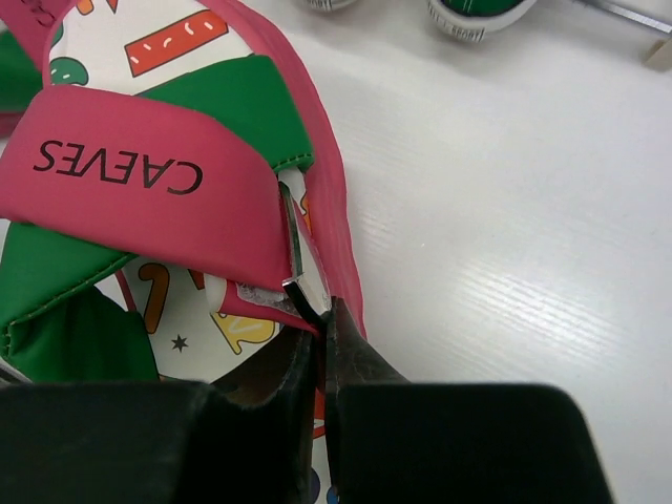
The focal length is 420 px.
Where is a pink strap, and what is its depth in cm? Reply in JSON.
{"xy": [166, 186], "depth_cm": 11.0}
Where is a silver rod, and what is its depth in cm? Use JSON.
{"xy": [645, 20], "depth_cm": 26.5}
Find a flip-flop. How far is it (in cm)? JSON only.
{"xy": [143, 167], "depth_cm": 11.1}
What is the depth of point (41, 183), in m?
0.11
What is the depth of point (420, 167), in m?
0.29
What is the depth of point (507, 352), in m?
0.27
